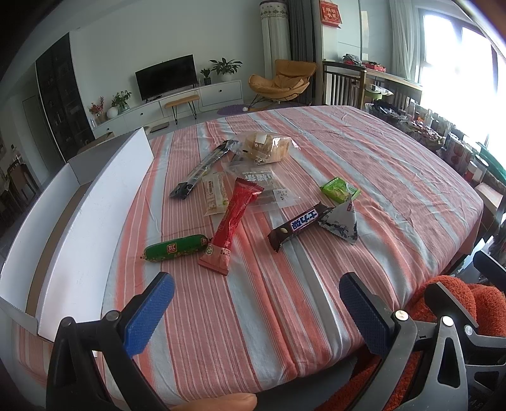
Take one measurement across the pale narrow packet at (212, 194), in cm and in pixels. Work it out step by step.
Real size ≈ 3.9 cm
Edges: (204, 195), (227, 193)
Size in pixels = √((227 - 204)² + (195 - 193)²) = 23 px
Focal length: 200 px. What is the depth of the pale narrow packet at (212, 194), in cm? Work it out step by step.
Depth = focal length × real size / size in pixels = 200 × 3.9 / 23 = 33.9 cm
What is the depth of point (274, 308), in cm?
19.6
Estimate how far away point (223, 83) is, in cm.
239.6
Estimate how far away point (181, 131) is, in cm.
61.9
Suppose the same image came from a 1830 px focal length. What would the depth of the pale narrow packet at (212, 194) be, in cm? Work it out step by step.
Depth = focal length × real size / size in pixels = 1830 × 3.9 / 23 = 310.3 cm
